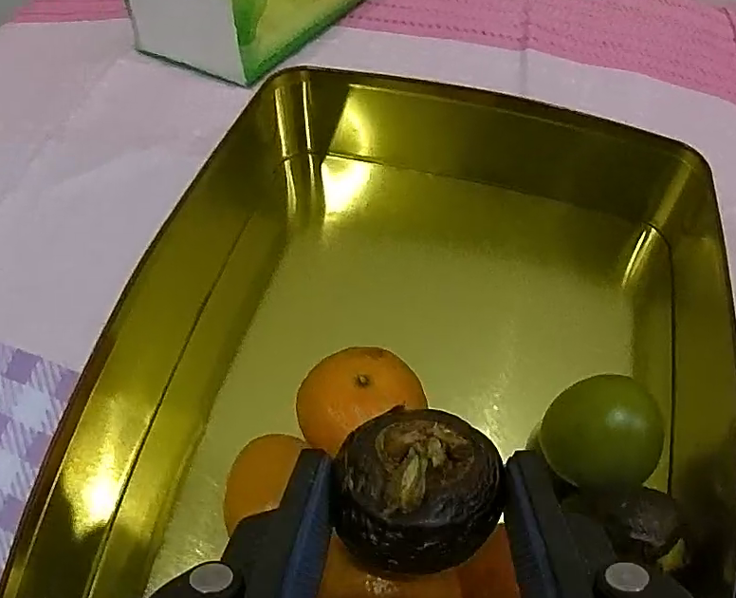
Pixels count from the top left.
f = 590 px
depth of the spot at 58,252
Maybe 9.2 inches.
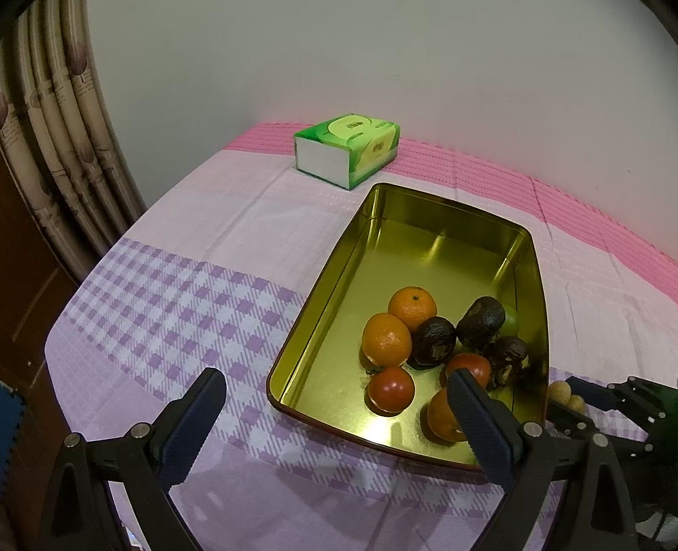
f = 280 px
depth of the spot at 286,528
Maybe 4.9 inches.
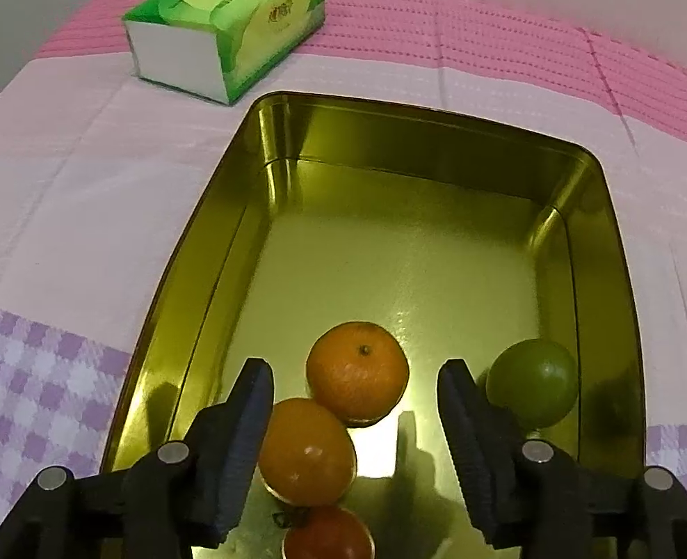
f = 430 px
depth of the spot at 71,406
Maybe 6.4 inches.
